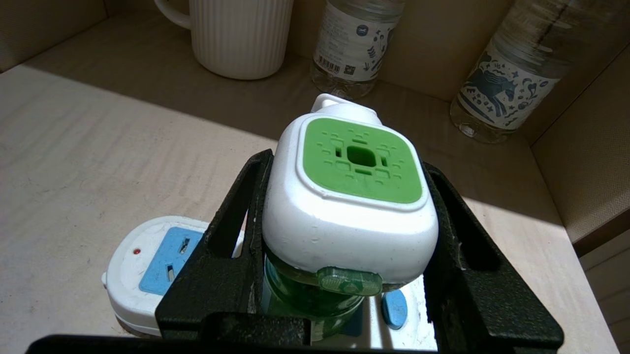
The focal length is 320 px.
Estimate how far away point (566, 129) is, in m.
0.299
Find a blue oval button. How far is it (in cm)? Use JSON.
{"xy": [394, 309], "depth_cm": 16.7}
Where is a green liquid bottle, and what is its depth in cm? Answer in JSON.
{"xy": [296, 295], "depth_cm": 9.9}
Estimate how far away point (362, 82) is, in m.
0.309
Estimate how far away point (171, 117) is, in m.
0.255
